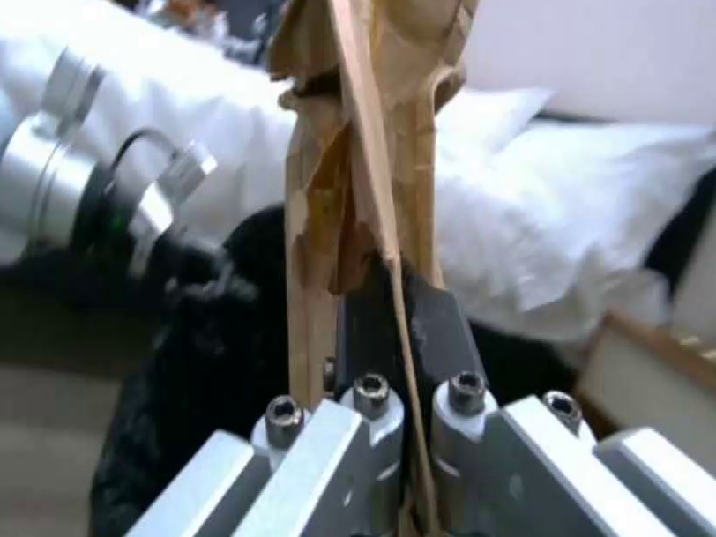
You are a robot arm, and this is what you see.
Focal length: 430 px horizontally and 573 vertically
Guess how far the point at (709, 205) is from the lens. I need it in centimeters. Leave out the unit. 117.0
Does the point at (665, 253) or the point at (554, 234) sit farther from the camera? point at (665, 253)
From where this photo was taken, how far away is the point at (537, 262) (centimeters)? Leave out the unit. 88.8
